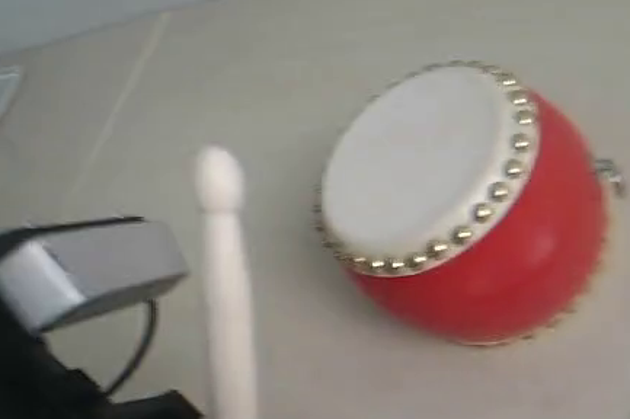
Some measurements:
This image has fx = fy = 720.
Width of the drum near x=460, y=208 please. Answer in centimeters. 14.2 cm
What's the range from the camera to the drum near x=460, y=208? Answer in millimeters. 311 mm
